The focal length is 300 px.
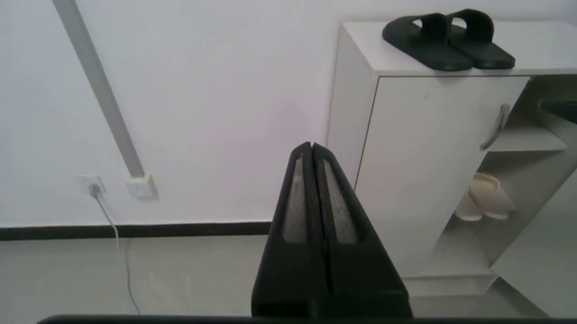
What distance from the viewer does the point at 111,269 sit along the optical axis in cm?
94.3

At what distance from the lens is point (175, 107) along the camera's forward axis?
717mm

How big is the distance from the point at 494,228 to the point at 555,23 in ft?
1.710

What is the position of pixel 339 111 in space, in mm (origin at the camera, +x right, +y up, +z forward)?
(114, 119, 637)

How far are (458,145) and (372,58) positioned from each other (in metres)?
0.222

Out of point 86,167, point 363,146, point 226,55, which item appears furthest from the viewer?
point 86,167

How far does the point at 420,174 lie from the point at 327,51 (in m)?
0.332

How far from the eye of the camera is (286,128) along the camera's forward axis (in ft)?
2.518

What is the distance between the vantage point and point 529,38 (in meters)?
0.516

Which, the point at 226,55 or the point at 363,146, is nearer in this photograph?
the point at 363,146

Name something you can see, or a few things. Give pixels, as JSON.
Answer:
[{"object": "hanging cable", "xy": [94, 191]}]

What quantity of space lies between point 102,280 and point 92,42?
72.1 cm

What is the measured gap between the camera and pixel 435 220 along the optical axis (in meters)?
0.645

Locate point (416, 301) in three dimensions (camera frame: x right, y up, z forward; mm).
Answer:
(404, -425, 904)

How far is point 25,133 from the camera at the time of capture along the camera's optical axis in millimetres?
742

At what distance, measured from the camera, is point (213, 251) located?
990 mm

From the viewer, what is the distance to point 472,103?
1.462 ft

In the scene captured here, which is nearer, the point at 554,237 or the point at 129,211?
the point at 554,237
